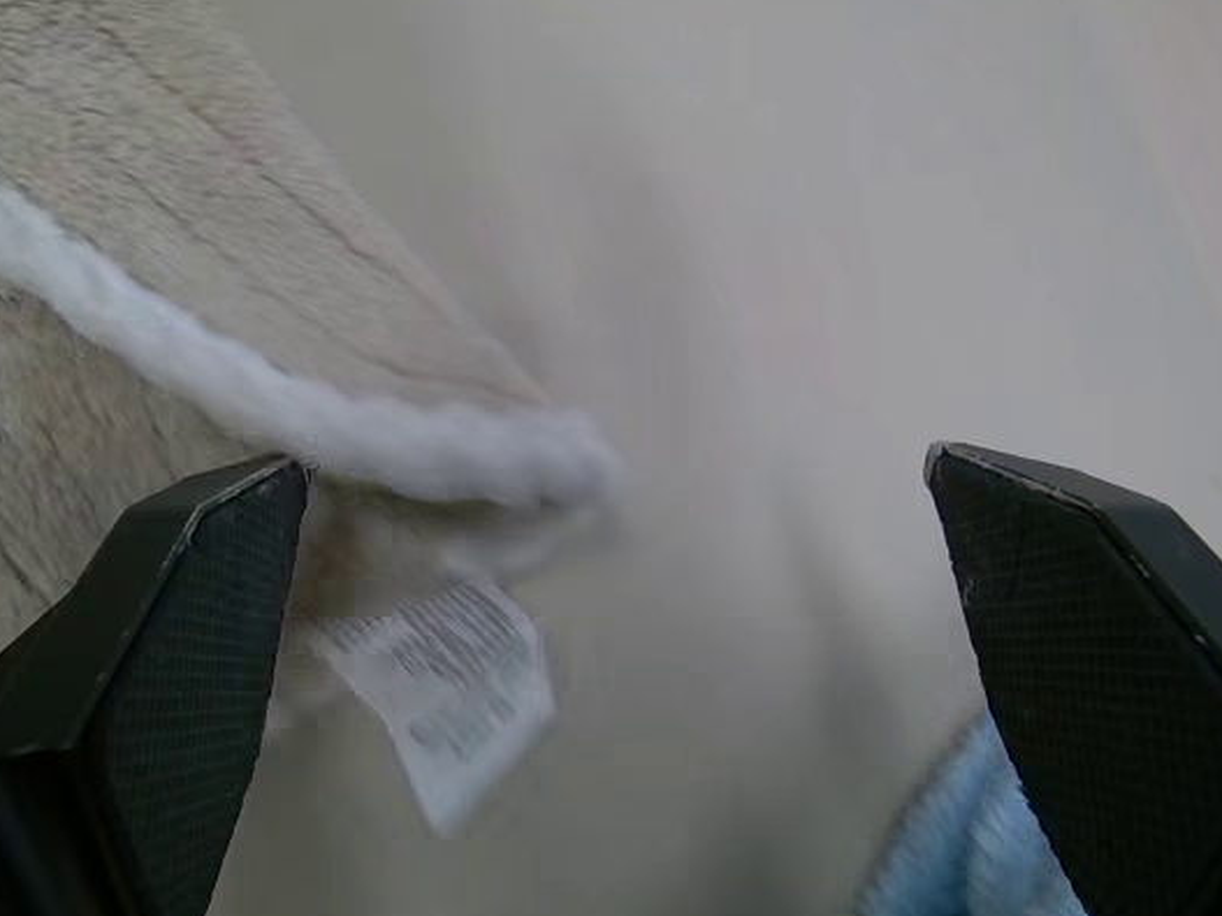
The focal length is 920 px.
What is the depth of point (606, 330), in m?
0.158
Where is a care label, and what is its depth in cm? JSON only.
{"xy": [451, 687], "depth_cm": 12.6}
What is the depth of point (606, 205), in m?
0.167
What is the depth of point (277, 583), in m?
0.089
